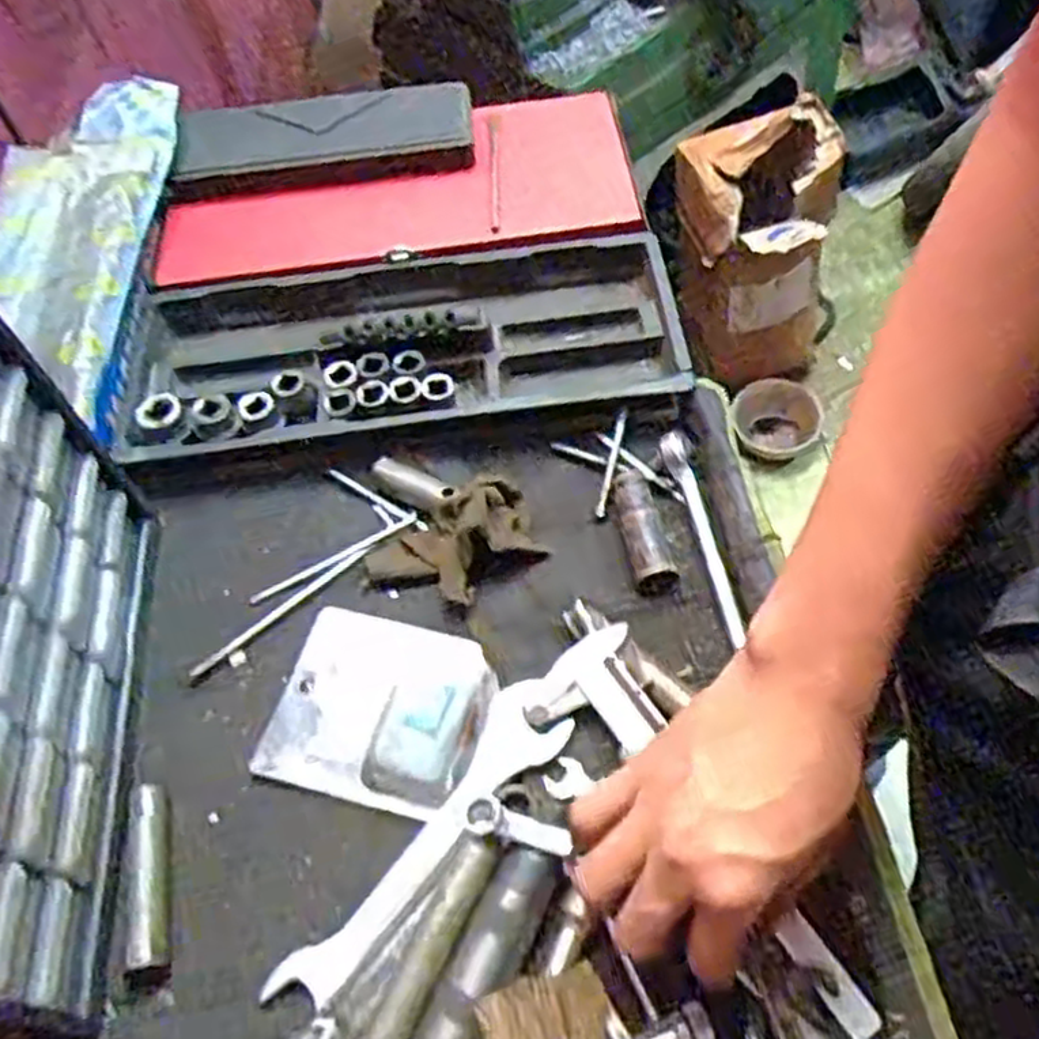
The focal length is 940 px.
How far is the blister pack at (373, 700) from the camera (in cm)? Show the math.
Edges: (282, 691), (476, 743)
Physical size ≈ 11.4 cm
Apparent size = sqrt((476 - 282)^2 + (743 - 691)^2) = 201 px
Depth = focal length * physical size / apparent size = 940 * 11.4 / 201 = 53.3 cm
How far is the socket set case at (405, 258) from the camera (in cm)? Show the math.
Edges: (118, 449), (689, 368)
Physical size ≈ 44.3 cm
Apparent size = sqrt((689 - 118)^2 + (449 - 368)^2) = 577 px
Depth = focal length * physical size / apparent size = 940 * 44.3 / 577 = 72.2 cm
